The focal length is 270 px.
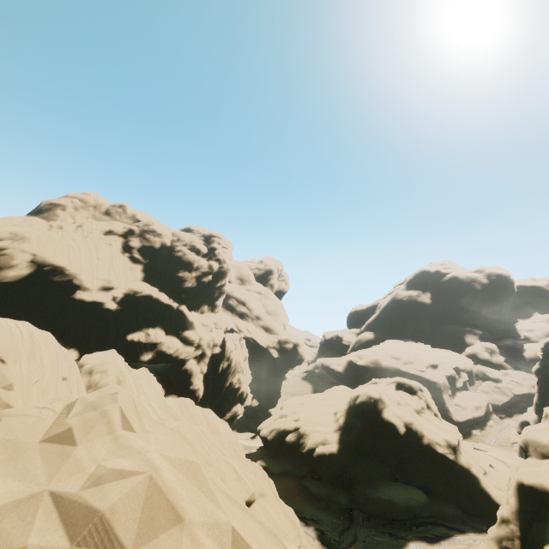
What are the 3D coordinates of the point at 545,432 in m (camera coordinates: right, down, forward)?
(25.05, 14.65, 25.41)

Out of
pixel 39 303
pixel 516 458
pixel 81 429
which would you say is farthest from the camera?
pixel 516 458

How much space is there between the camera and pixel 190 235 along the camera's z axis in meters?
55.1

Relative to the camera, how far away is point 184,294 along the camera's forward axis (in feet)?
150

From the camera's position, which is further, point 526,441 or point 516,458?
point 516,458

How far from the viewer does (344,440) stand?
103 feet

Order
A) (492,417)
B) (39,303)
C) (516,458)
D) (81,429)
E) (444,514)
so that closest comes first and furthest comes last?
1. (81,429)
2. (444,514)
3. (39,303)
4. (516,458)
5. (492,417)

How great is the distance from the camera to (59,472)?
3596mm

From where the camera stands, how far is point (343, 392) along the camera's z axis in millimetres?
46219

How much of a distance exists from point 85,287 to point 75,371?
19.7 meters

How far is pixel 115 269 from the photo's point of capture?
41531 mm

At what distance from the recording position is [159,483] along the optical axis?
3490mm

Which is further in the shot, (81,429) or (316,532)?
(316,532)

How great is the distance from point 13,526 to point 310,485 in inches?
1363

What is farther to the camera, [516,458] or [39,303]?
[516,458]

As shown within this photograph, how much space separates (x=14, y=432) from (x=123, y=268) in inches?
1733

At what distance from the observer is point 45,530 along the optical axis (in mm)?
2967

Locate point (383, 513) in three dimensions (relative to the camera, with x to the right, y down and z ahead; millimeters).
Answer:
(10689, 23349, 26828)

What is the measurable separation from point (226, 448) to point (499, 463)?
47035mm

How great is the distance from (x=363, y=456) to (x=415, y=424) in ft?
22.8

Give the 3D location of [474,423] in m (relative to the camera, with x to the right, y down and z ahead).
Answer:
(39.65, 29.46, 54.34)

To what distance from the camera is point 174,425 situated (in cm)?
1143

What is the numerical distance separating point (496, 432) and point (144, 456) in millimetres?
70603
